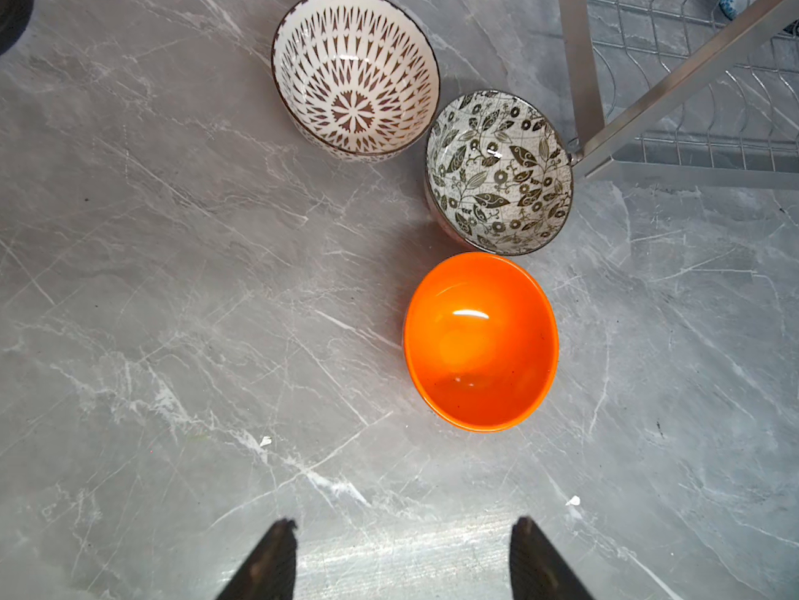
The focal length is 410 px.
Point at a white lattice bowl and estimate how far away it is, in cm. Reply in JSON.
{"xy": [353, 70], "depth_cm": 31.8}
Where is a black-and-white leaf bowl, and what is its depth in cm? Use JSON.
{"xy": [501, 171], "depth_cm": 34.4}
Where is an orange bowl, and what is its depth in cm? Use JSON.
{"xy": [479, 342], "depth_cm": 31.3}
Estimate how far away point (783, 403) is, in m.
0.411
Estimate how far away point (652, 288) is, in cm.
38.8
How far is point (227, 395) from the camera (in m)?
0.280
